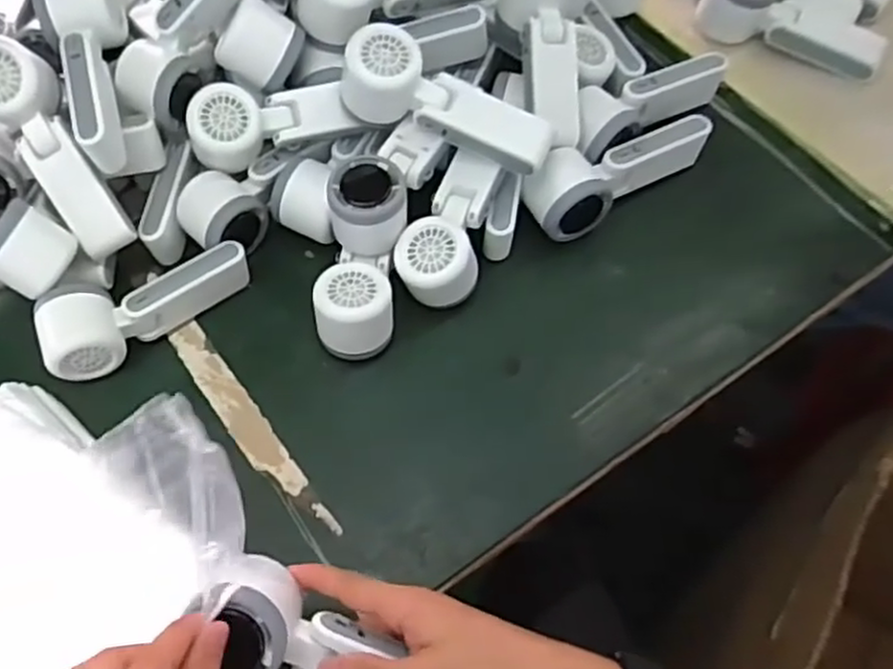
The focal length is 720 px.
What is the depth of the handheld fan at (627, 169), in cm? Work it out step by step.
Endpoints: (536, 224), (703, 115)
Actual size ≈ 16.6 cm
Size in pixels = √((703 - 536)² + (224 - 115)²) = 199 px
Distance = focal length × actual size / size in pixels = 720 × 16.6 / 199 = 60.1 cm
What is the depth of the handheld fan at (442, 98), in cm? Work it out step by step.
Endpoints: (343, 63), (552, 133)
Actual size ≈ 16.9 cm
Size in pixels = √((552 - 343)² + (133 - 63)²) = 220 px
Distance = focal length × actual size / size in pixels = 720 × 16.9 / 220 = 55.3 cm
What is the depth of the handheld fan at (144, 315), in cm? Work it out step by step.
Endpoints: (36, 339), (248, 285)
Actual size ≈ 17.1 cm
Size in pixels = √((248 - 36)² + (339 - 285)²) = 219 px
Distance = focal length × actual size / size in pixels = 720 × 17.1 / 219 = 56.2 cm
